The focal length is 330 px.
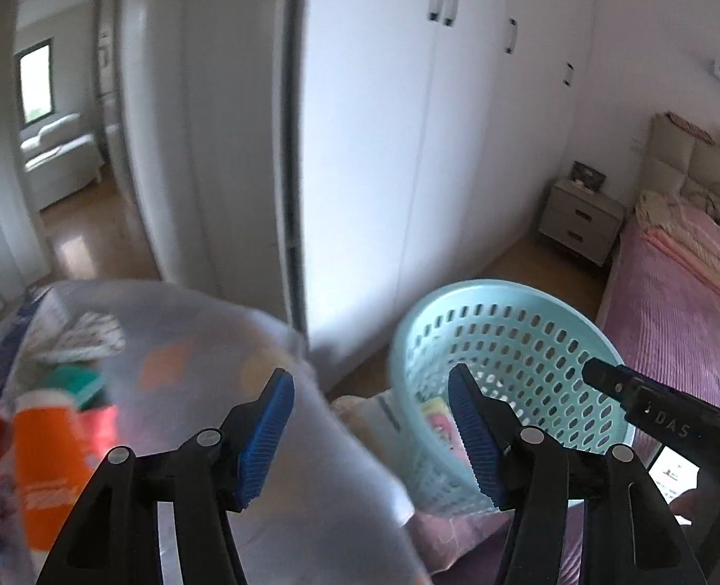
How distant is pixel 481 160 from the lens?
98.5 cm

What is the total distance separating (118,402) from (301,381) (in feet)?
0.51

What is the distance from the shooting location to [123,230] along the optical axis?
72.23 inches

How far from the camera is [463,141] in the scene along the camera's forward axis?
0.84 metres

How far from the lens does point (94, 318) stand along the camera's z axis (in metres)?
0.24

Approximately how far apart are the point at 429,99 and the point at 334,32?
1.071ft

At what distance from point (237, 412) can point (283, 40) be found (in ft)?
1.66

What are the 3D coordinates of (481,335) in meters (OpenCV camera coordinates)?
(0.159, 0.057, 0.405)

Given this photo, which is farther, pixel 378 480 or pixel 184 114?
pixel 184 114

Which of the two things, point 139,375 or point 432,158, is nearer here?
point 139,375

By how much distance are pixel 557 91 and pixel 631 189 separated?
0.94 meters

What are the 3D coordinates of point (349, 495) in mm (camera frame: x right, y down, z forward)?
(-8, 125, 174)

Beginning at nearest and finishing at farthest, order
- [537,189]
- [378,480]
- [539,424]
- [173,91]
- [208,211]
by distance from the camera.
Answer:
[378,480]
[539,424]
[173,91]
[208,211]
[537,189]

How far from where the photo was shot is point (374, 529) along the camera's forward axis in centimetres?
15.9

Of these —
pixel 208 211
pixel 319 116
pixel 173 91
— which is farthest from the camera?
pixel 208 211

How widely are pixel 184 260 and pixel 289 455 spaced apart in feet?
3.50

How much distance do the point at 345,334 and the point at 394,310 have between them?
0.751 feet

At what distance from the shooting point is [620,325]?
2.136ft

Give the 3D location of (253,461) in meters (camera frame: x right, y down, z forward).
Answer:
(-0.028, 0.044, 0.074)

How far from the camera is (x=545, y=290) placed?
152.4 cm

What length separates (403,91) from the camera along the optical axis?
0.57 meters

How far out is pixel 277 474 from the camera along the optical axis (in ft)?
0.58

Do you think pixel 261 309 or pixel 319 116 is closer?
pixel 319 116
